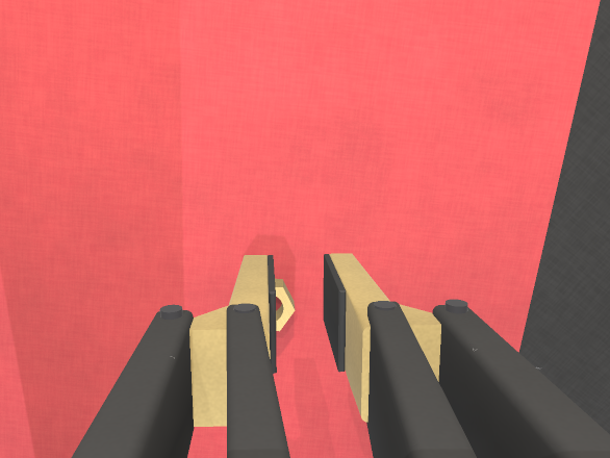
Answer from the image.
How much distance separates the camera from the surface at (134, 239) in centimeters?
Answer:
29.3
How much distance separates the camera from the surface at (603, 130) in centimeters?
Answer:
29.6
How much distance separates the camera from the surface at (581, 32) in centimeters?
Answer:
28.1
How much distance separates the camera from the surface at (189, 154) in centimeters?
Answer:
28.3
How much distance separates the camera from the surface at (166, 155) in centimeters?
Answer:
28.2
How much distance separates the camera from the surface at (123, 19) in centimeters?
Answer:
26.4
